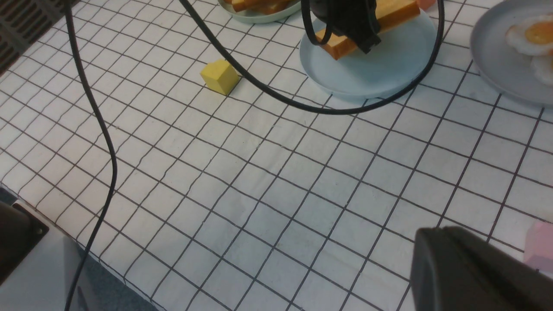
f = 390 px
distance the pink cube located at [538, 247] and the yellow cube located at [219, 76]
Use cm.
43.0 centimetres
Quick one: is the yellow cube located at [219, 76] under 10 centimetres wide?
Yes
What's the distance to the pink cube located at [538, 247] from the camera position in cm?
35.2 centimetres
